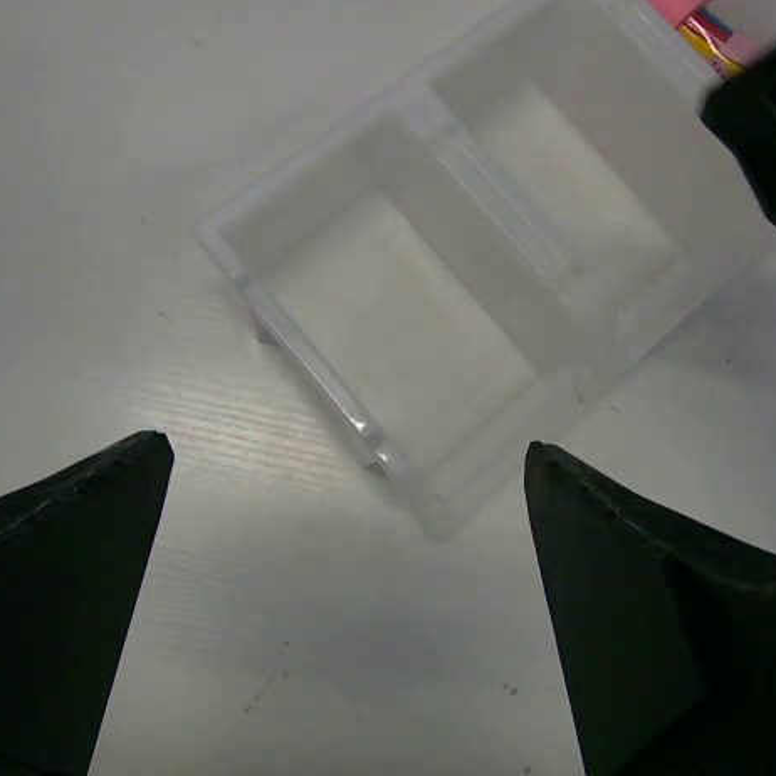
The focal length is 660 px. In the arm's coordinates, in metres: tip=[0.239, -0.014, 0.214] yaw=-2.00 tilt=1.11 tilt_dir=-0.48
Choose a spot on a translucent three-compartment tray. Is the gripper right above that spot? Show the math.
Translucent three-compartment tray: at (467, 259)
Spot straight below the gripper: (316, 494)
Gap right in the picture ≈ 0.075 m
Gap up in the picture ≈ 0.121 m
Picture right, in the arm's axes = (cos(yaw), sin(yaw)) = (cos(-2.00), sin(-2.00)) = (-0.416, -0.909)
Picture up, in the arm's axes = (-sin(yaw), cos(yaw)) = (0.909, -0.416)
Move = gap right × picture right + gap up × picture up = 0.075 × (-0.416, -0.909) + 0.121 × (0.909, -0.416) = (0.079, -0.119) m
Target = tip + move = (0.239, -0.014) + (0.079, -0.119) = (0.318, -0.133) m
Distance to move = √(0.079² + (-0.119)²) = 0.143 m
Lined up (within 0.02 m)? 0.143 ≥ 0.02, so no
